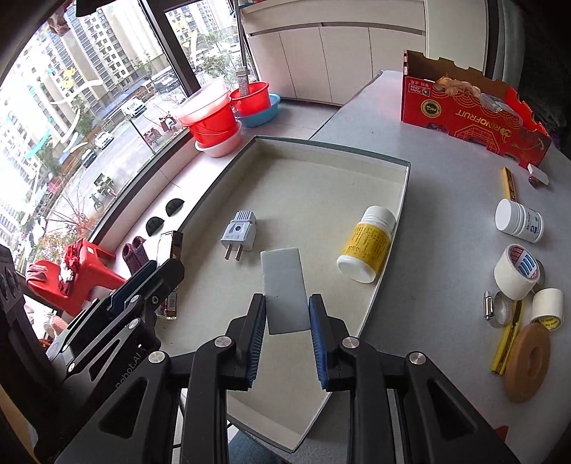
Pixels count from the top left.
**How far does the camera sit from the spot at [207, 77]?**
Roughly 1113 millimetres.

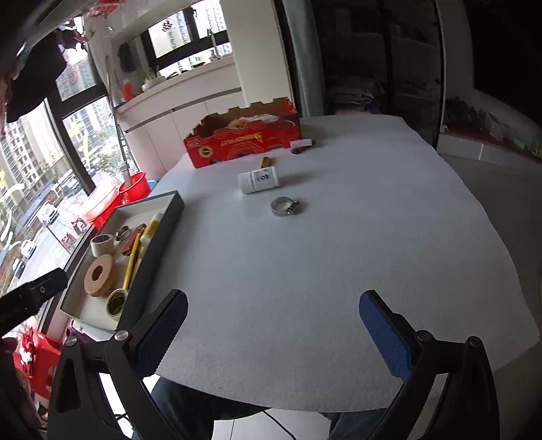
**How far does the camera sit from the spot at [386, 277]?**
Roughly 213 millimetres.

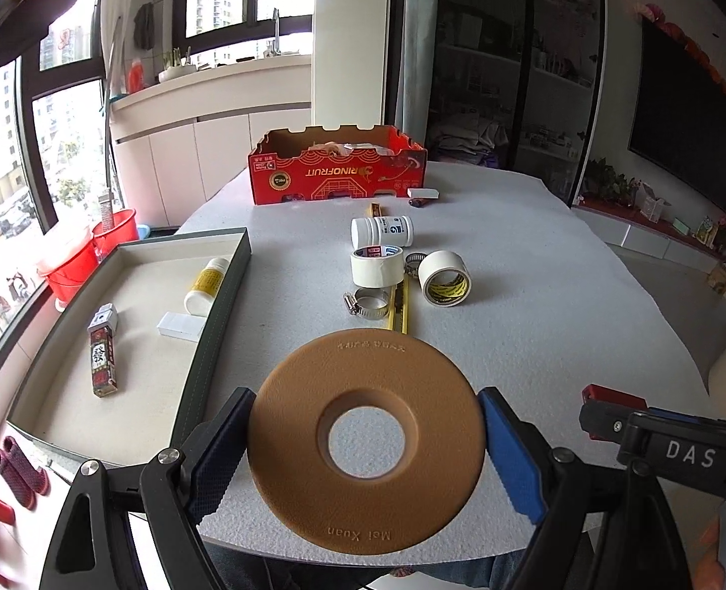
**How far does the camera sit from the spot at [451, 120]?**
Roughly 1126 millimetres.

